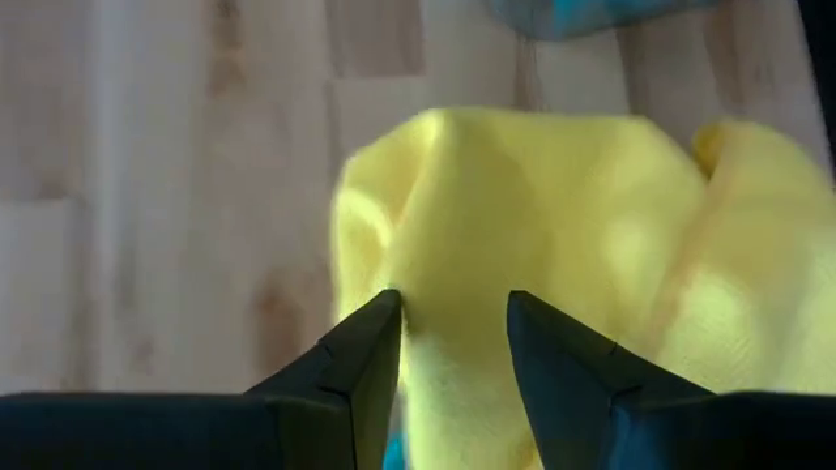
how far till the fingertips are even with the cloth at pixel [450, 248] 1.5 cm
